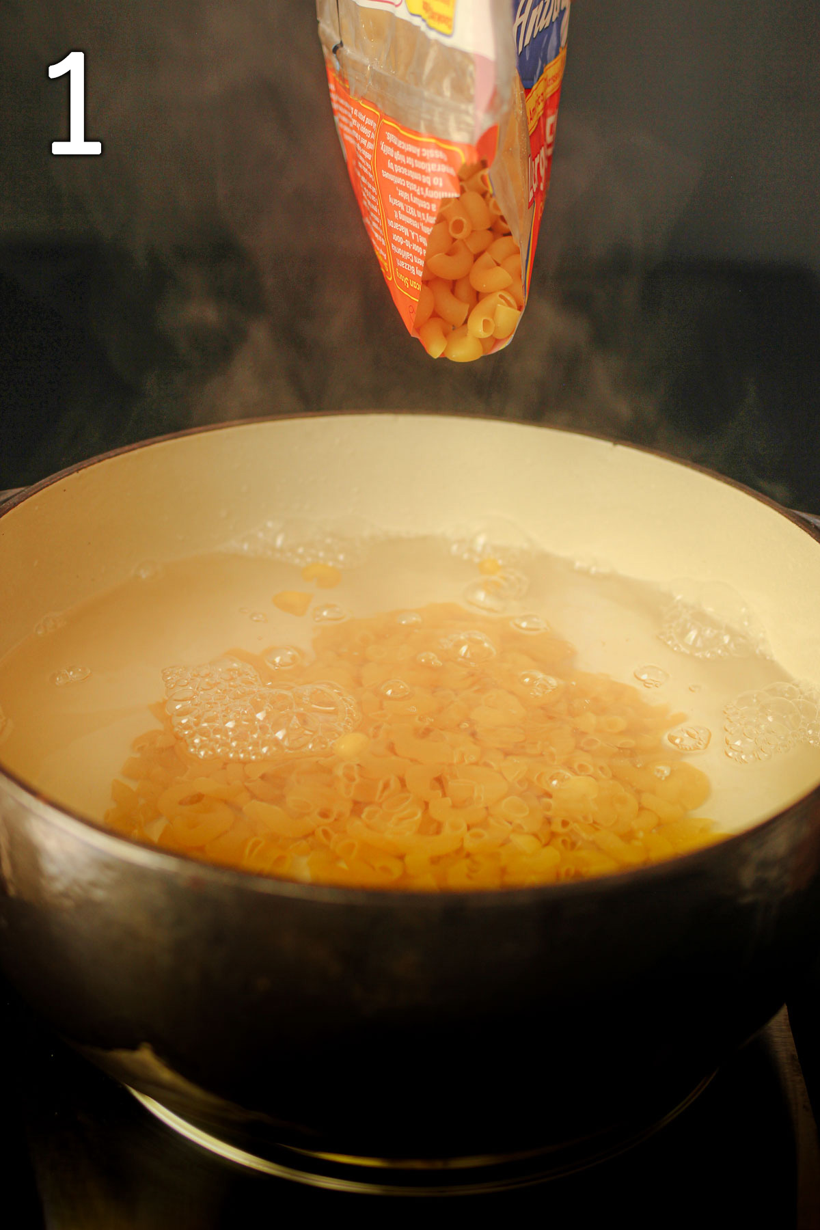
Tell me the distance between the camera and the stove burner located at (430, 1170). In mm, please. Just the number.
433
